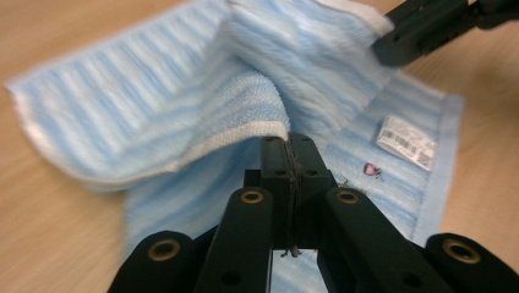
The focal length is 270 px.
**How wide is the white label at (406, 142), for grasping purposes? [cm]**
about 4.0cm

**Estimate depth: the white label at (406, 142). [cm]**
about 18.8cm

